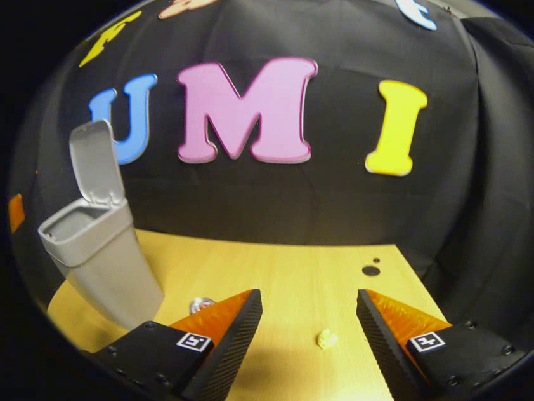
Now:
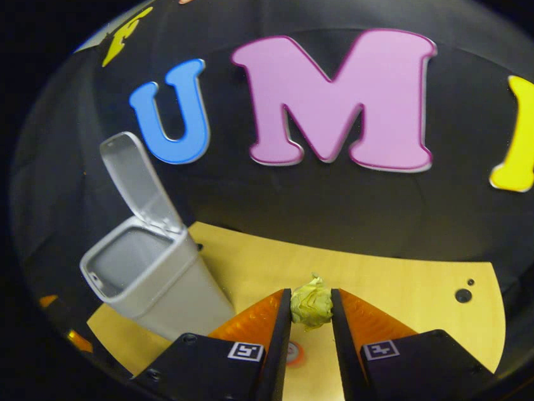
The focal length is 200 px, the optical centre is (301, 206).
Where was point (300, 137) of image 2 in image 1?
[215, 139]
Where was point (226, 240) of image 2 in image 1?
[153, 240]
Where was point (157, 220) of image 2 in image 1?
[102, 198]
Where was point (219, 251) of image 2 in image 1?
[147, 249]
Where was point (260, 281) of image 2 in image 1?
[183, 273]
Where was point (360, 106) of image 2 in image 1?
[258, 115]
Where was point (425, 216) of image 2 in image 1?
[318, 201]
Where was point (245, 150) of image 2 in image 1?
[174, 151]
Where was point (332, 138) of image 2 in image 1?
[237, 139]
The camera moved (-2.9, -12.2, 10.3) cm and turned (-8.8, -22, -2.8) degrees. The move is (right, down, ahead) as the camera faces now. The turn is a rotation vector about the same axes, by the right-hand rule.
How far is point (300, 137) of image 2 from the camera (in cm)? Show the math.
Same point in image 1: (215, 139)
Lens distortion: too large to triangulate
Depth by eye ≈ 37.1 cm
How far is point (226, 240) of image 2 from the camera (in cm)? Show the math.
Same point in image 1: (153, 240)
Lens distortion: too large to triangulate
Depth by eye ≈ 67.0 cm
